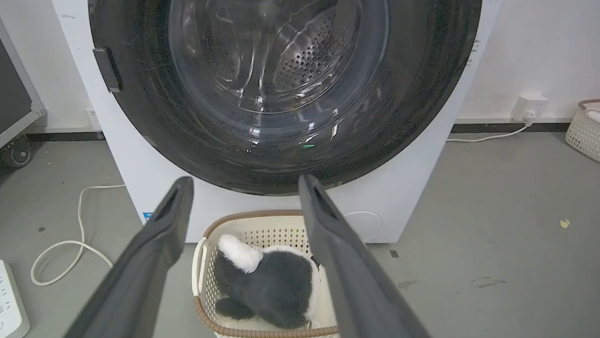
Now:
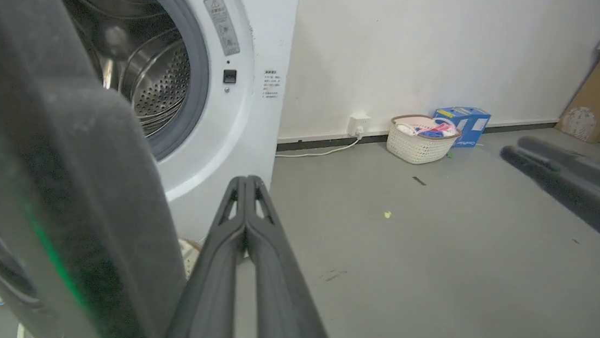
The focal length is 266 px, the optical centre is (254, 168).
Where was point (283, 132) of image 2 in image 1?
hidden
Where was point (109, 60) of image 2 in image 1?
[259, 34]
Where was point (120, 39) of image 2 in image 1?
[272, 11]
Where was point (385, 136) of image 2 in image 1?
[564, 124]
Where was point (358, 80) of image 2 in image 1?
[538, 50]
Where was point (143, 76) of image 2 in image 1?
[289, 46]
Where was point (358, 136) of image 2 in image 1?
[526, 121]
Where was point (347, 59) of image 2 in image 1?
[527, 23]
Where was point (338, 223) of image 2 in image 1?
[494, 224]
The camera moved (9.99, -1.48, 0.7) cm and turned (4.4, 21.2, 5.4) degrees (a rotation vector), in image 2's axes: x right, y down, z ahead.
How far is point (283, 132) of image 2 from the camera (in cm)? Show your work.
Match in image 1: hidden, so can't triangulate
Depth: about 115.7 cm
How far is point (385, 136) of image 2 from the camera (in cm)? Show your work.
Match in image 1: (564, 124)
Lens distortion: too large to triangulate
Depth: about 136.6 cm
